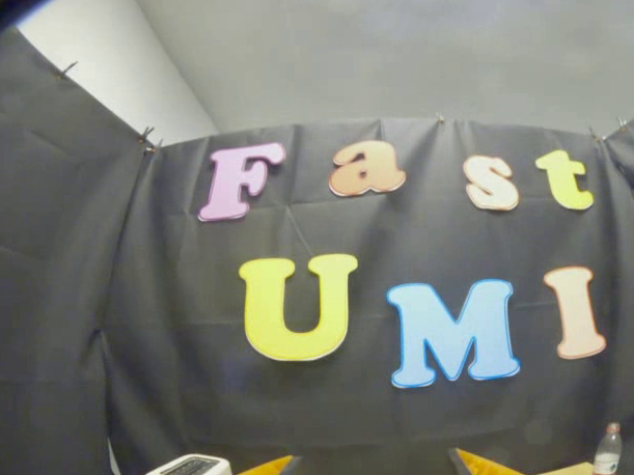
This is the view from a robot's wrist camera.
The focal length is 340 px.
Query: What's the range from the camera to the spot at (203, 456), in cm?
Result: roughly 62.6 centimetres
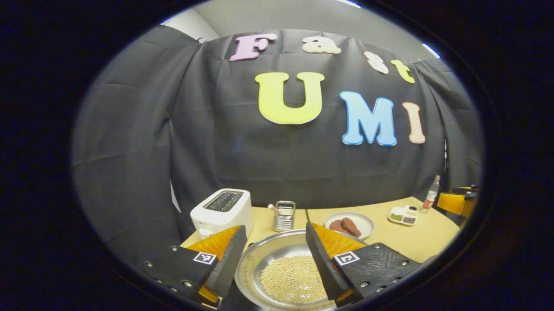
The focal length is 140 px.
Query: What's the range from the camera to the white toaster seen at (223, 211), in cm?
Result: roughly 32.3 centimetres
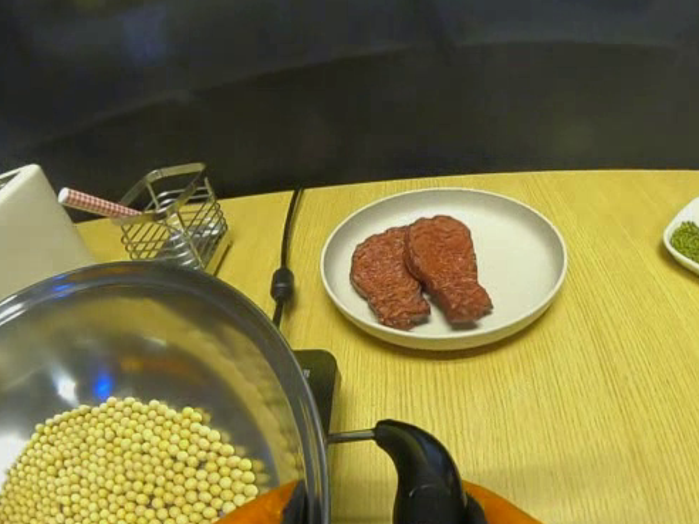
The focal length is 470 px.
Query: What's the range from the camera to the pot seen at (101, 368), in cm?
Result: roughly 23.1 centimetres
